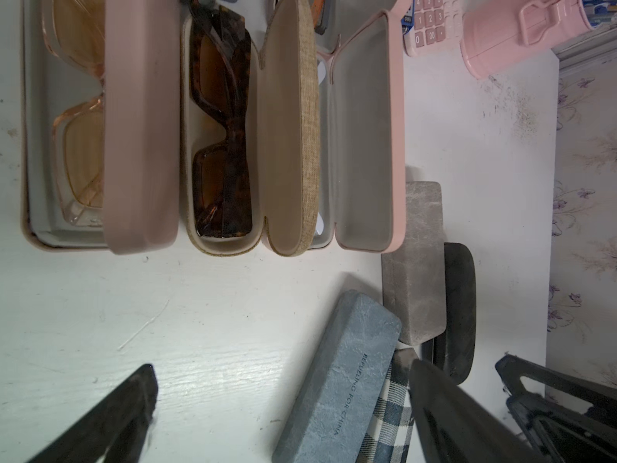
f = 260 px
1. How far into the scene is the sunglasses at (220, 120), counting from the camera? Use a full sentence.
The camera is separated from the sunglasses at (220, 120) by 0.180 m.
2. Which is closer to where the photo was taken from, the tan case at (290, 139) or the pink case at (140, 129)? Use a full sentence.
Of the tan case at (290, 139) and the pink case at (140, 129), the camera is closer to the pink case.
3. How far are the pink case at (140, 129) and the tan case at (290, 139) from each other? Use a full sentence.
Going straight from the pink case at (140, 129) to the tan case at (290, 139) covers 0.086 m.
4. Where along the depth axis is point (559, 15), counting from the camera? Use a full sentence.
Along the camera's viewing axis, point (559, 15) is 0.310 m out.
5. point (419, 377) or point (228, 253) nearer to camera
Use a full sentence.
Between point (419, 377) and point (228, 253), the one more in the foreground is point (419, 377).
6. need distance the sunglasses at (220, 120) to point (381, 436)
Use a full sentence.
The real-world distance between the sunglasses at (220, 120) and point (381, 436) is approximately 0.295 m.
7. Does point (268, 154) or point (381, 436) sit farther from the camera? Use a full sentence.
Of the two, point (268, 154) and point (381, 436), the farther is point (381, 436).
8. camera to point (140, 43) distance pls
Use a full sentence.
The depth at point (140, 43) is 0.104 m.
